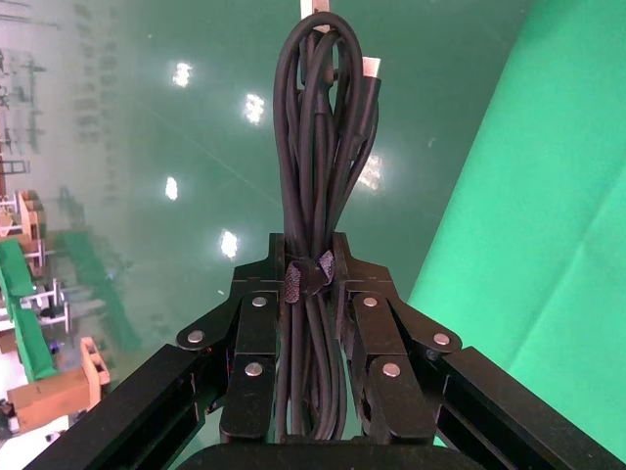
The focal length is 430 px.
Give the depth of the small strap at x=306, y=278 relative to the camera. Roughly is fine.
=> 15 cm
Tell me the distance between the camera and the spot at x=322, y=279. Roughly is fine.
=> 15 cm
At what distance from the camera does the spot at x=310, y=186 appear? Roughly is fine.
=> 15 cm
